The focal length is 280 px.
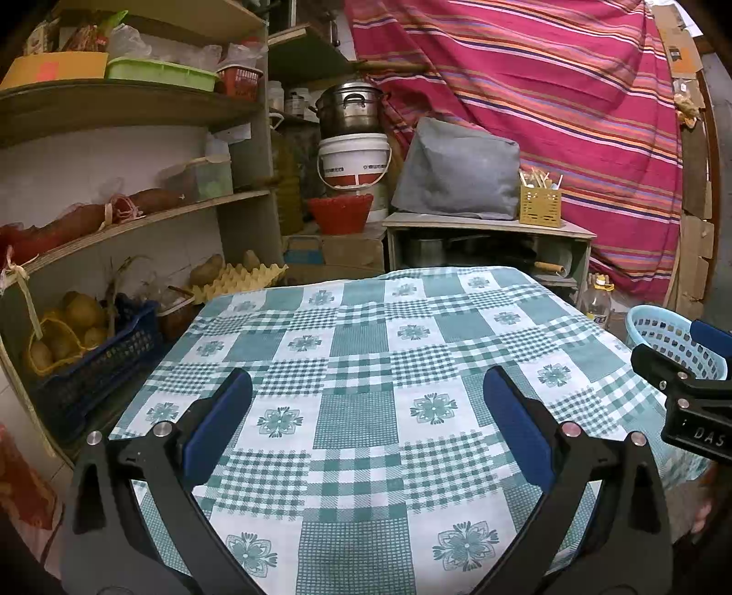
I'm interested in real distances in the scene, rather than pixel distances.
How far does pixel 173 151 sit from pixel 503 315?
38.47 inches

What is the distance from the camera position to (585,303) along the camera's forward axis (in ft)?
3.280

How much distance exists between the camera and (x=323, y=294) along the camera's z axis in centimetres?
53.7

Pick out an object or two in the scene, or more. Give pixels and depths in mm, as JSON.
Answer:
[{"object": "table", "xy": [357, 412], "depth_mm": 270}]

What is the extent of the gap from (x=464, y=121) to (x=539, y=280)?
0.736 m

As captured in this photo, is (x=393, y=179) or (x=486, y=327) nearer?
(x=486, y=327)

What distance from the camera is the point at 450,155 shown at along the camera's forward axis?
0.869 metres

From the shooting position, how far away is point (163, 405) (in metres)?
0.265

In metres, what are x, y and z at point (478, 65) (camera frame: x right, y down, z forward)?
(0.493, -0.989, 0.864)

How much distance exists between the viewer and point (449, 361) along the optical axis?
33.3 centimetres

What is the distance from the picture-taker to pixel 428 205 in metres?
1.038

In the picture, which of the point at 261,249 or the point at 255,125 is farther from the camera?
the point at 261,249

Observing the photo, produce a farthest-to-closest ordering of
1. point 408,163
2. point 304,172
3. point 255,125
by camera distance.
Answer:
point 304,172
point 408,163
point 255,125

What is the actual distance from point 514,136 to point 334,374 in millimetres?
1205

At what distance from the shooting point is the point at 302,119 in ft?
3.526

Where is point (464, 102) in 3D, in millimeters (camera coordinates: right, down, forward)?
(435, -838, 993)

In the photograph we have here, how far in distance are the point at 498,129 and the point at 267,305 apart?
45.55 inches

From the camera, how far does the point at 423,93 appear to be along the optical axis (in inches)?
39.08
